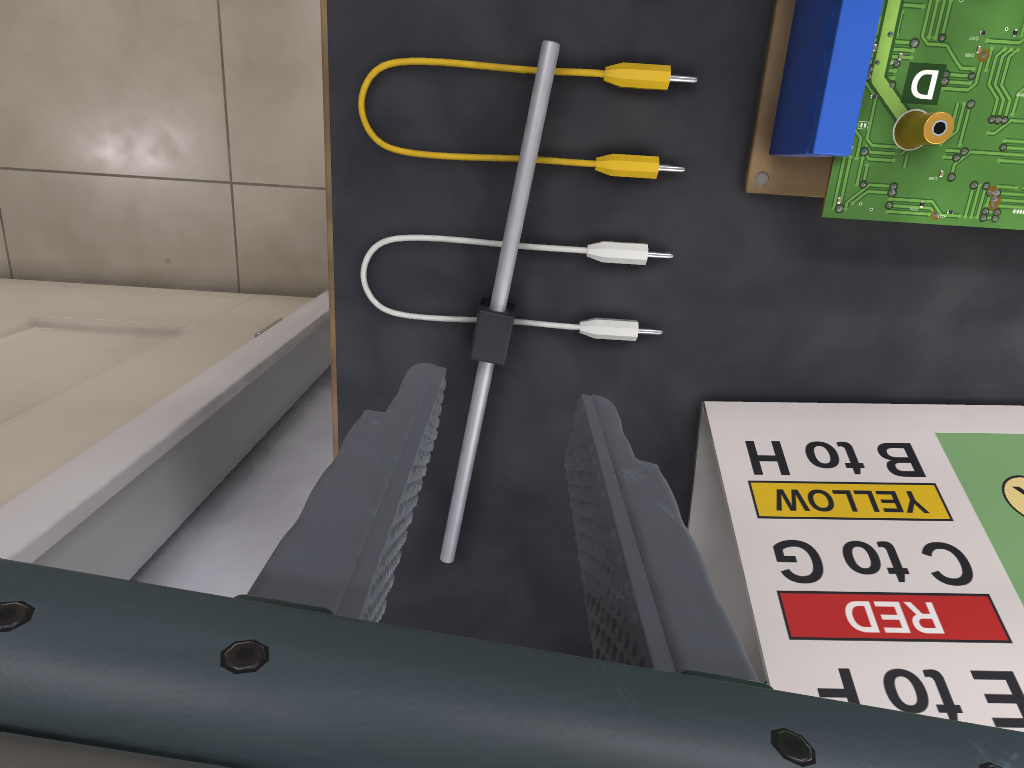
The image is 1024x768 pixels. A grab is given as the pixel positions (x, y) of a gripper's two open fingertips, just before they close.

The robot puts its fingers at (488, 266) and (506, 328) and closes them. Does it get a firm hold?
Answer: No

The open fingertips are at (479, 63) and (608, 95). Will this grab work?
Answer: No

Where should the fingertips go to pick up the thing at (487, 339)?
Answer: [[455, 320], [531, 332]]

